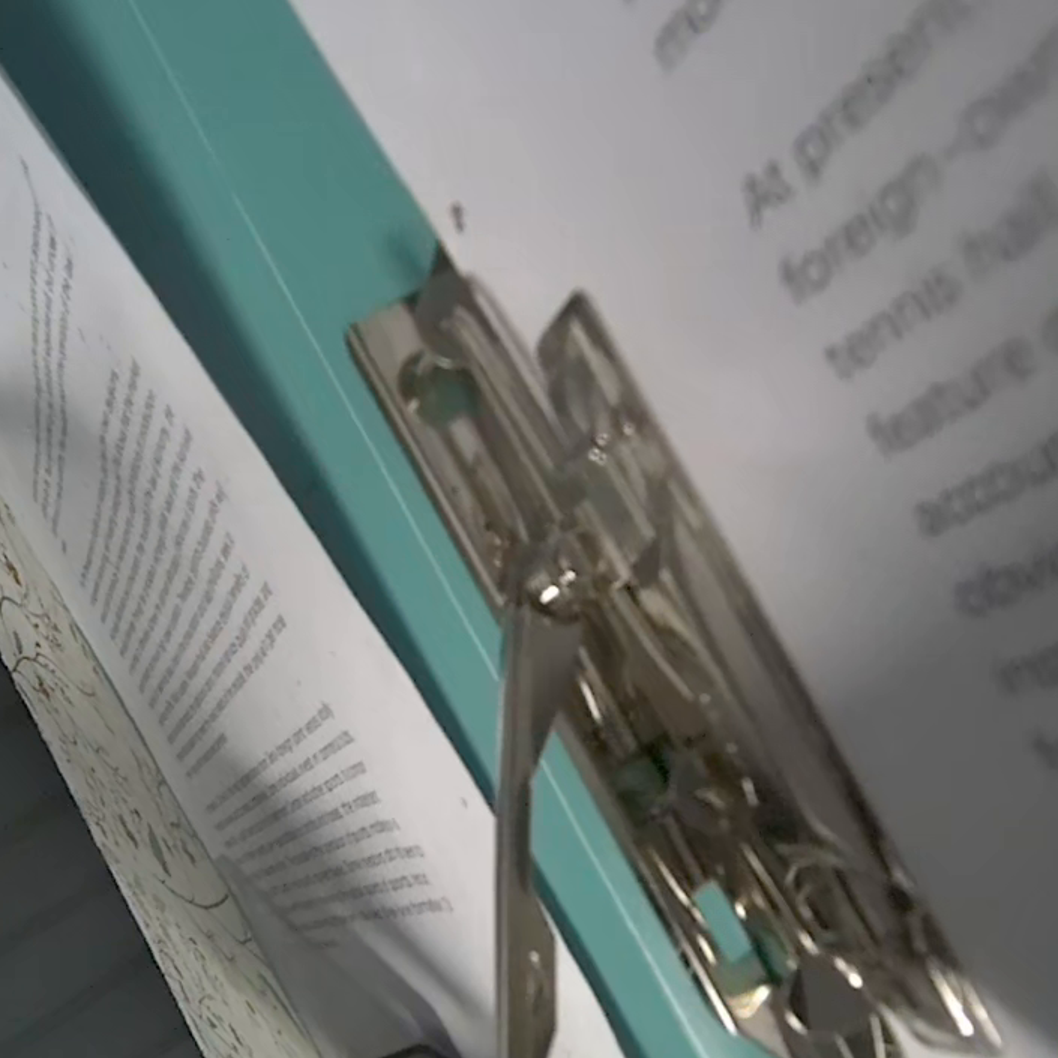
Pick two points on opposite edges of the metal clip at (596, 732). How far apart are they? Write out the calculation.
Actual size ≈ 8.5 cm
Opposite edges: (366, 320), (775, 1052)
Size in pixels = √((775 - 366)² + (1052 - 320)²) = 839 px
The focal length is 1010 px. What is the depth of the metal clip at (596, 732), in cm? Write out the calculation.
Distance = focal length × actual size / size in pixels = 1010 × 8.5 / 839 = 10.2 cm
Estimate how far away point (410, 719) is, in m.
0.152
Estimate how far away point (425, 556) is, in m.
0.123
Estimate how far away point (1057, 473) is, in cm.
6.1
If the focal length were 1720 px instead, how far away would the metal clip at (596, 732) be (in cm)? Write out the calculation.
Distance = focal length × actual size / size in pixels = 1720 × 8.5 / 839 = 17.4 cm
